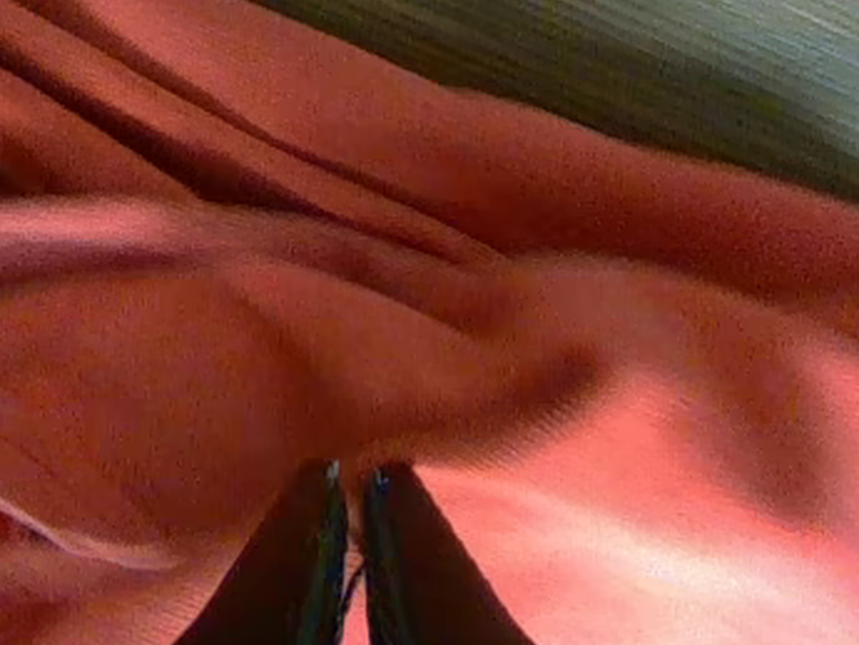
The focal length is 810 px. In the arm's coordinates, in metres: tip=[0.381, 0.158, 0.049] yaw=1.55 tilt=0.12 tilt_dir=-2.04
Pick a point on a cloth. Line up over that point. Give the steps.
Cloth: at (46, 250)
Spot straight below the gripper: (376, 348)
Gap right in the image: about -0.053 m
Gap up in the image: about 0.013 m
Image right, in the arm's axes = (cos(yaw), sin(yaw)) = (cos(1.55), sin(1.55)) = (0.021, 1.000)
Image up, in the arm's axes = (-sin(yaw), cos(yaw)) = (-1.000, 0.021)
Move = gap right * image right + gap up * image up = -0.053 * (0.021, 1.000) + 0.013 * (-1.000, 0.021) = (-0.014, -0.053) m
Goal = tip + move = (0.381, 0.158) + (-0.014, -0.053) = (0.367, 0.105) m
Length of the move = sqrt((-0.014)^2 + (-0.053)^2) = 0.055 m
Lined up before the move (within 0.02 m)? 0.055 >= 0.02, so no
